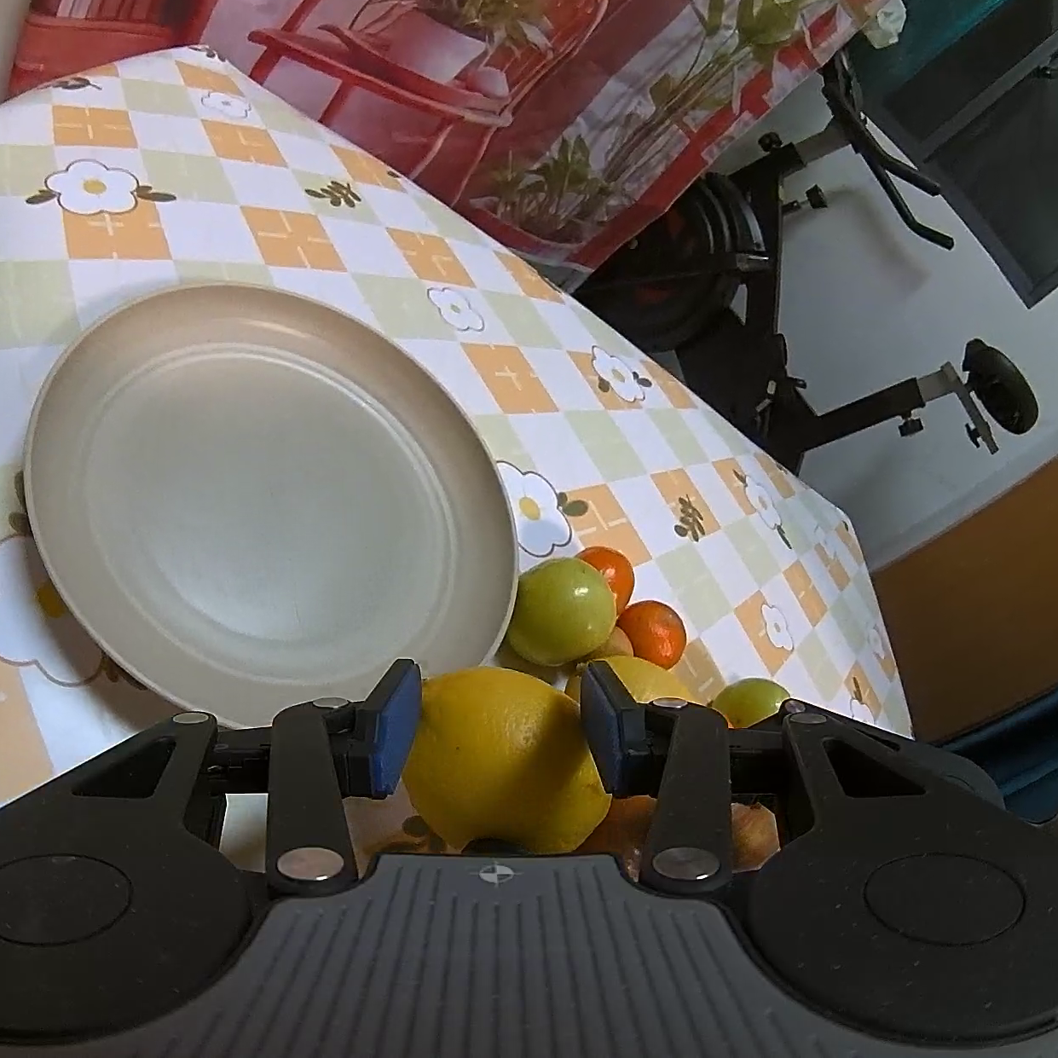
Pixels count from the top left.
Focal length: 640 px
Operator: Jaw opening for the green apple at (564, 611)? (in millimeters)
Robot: 43 mm
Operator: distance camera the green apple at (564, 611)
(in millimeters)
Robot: 255 mm
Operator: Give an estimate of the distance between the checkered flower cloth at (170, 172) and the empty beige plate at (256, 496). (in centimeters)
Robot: 22.9 cm
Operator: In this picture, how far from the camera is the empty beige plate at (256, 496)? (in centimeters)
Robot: 23.4 cm
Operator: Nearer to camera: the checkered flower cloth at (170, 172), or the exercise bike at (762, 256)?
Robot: the checkered flower cloth
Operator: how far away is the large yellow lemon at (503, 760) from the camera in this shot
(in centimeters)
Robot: 14.6 cm
